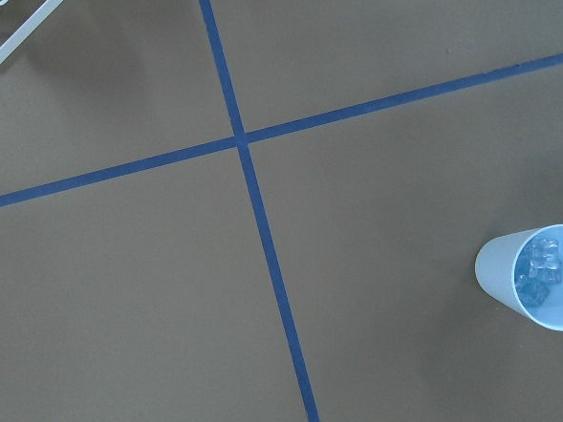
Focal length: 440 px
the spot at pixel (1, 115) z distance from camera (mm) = 401
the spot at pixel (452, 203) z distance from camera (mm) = 407
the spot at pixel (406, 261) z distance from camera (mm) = 404
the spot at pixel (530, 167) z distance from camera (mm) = 411
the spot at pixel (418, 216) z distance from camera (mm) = 406
